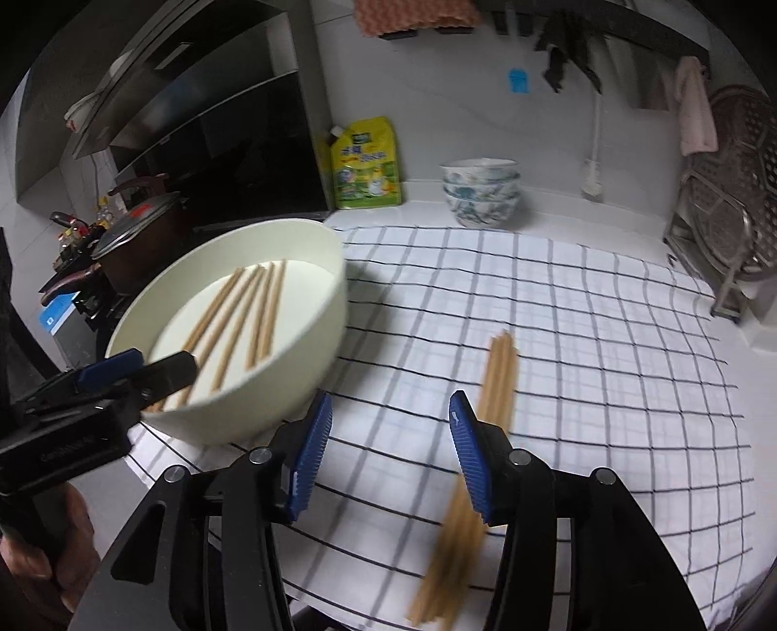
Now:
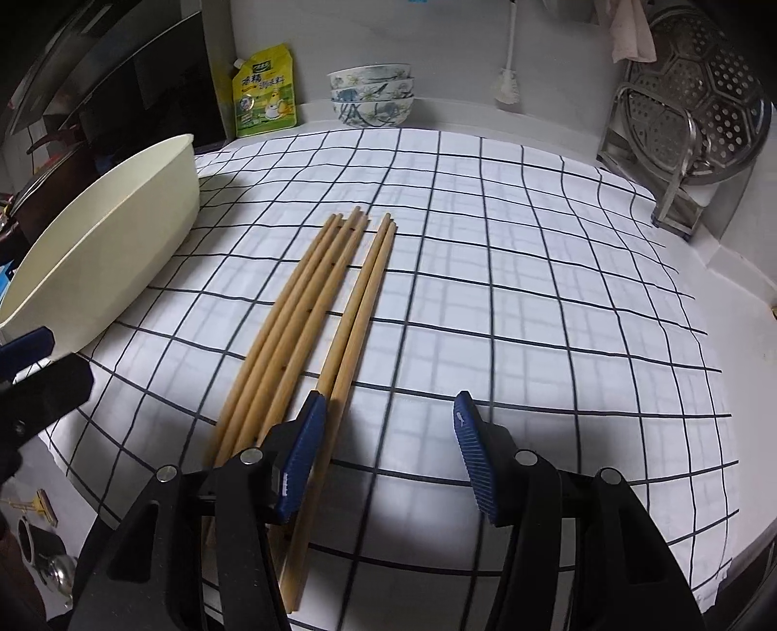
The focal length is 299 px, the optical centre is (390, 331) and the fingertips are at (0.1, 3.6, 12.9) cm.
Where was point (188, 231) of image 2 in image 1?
[344, 333]
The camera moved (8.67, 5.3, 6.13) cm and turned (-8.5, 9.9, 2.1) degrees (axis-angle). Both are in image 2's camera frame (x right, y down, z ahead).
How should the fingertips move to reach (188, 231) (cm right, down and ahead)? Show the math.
Same point in image 1: (344, 333)
Lens distortion: too large to triangulate
Depth: about 21.2 cm
Right of the camera: about -18.1 cm
Down from the camera: about -8.9 cm
Offset = (right, down, depth) - fingertips = (-18.1, -8.9, 21.2) - (0.1, 3.6, 12.9) = (-18.2, -12.5, 8.3) cm
Between the fingers? no
